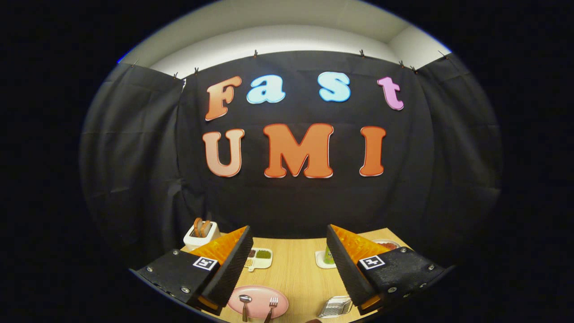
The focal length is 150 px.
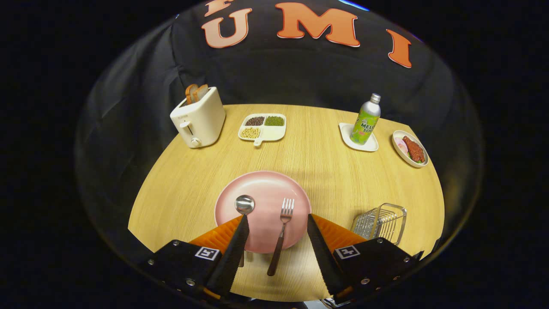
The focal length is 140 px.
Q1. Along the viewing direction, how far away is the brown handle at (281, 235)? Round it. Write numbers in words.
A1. twenty-four centimetres

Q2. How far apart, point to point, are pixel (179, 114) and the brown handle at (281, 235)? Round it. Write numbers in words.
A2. forty-three centimetres

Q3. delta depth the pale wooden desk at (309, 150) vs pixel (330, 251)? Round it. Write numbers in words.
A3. thirty-four centimetres

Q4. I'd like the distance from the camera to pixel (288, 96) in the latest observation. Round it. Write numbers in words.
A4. sixty-six centimetres

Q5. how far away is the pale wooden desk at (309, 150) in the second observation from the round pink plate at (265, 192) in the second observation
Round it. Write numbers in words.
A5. twenty centimetres

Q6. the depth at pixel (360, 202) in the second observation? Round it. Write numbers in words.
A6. twenty-eight centimetres

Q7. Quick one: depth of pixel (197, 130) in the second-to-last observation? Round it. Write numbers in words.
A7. seventy-eight centimetres

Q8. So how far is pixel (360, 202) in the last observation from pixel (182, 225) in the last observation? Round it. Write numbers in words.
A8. forty-four centimetres

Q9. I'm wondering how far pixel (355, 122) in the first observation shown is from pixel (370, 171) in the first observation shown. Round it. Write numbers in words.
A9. thirty-one centimetres

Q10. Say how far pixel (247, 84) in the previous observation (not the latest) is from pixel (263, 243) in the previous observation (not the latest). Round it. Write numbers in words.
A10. one hundred two centimetres

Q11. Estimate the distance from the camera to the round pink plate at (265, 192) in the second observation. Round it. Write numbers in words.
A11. thirty-one centimetres

